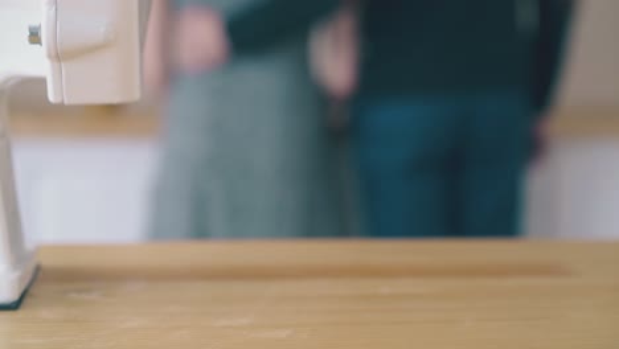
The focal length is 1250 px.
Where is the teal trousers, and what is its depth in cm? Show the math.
Position in the image: (442, 164)
Edges: (359, 168), (527, 159)
Size in pixels = √((527 - 359)² + (168 - 159)²) = 168 px
True size ≈ 37.0 cm
Depth = focal length · true size / size in pixels = 1250 · 37.0 / 168 = 275.3 cm
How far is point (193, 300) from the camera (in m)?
1.809
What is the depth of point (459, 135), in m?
2.721
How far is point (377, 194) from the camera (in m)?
2.793
